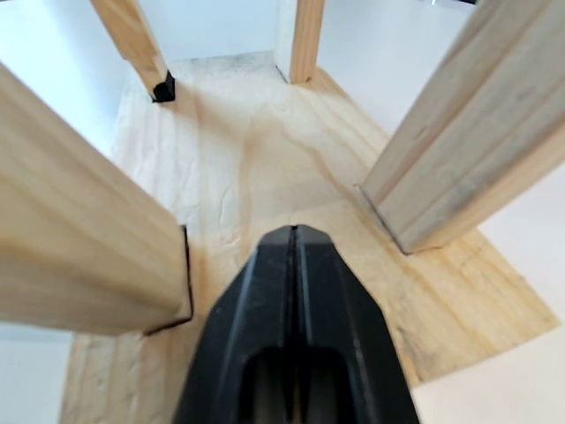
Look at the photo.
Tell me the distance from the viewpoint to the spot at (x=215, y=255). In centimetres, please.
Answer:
10 cm
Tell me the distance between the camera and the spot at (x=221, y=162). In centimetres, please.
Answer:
14 cm
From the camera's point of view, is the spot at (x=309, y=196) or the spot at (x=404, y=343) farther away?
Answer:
The spot at (x=309, y=196)
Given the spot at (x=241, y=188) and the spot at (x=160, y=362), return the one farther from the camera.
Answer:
The spot at (x=241, y=188)
